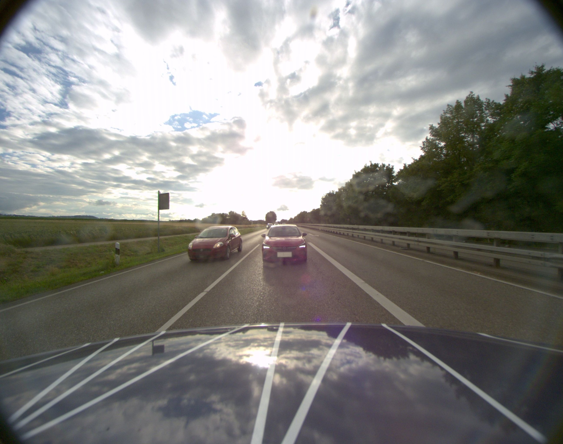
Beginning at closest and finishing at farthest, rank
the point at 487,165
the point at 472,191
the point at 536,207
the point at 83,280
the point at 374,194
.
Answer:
the point at 83,280 → the point at 536,207 → the point at 487,165 → the point at 472,191 → the point at 374,194

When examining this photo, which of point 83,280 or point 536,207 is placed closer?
point 83,280

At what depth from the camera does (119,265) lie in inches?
305

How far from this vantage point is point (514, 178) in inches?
497

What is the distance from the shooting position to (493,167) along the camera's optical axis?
1467cm

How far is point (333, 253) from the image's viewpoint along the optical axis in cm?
1015

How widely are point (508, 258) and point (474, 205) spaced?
20799mm

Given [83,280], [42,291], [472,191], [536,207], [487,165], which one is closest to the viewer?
[42,291]

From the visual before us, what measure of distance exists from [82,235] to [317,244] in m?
17.6

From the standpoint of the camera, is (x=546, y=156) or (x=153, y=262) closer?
(x=153, y=262)

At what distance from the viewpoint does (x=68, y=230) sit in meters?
16.6

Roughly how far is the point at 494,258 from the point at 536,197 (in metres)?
15.1

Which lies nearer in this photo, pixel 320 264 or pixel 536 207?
pixel 320 264

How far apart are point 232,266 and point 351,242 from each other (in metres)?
10.1

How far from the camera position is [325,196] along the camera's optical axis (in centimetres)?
7416

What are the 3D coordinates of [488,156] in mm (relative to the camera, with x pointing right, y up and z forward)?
(17298, 5655, 16582)

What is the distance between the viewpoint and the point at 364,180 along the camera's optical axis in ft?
131

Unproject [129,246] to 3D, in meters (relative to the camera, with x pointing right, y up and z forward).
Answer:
(-10.27, -1.47, 13.29)

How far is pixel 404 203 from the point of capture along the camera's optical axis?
27.8 meters

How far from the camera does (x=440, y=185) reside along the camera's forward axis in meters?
19.5

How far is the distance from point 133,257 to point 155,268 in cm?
519

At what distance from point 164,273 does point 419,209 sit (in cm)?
2954

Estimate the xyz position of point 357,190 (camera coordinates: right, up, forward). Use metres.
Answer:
(15.00, 6.71, 39.66)
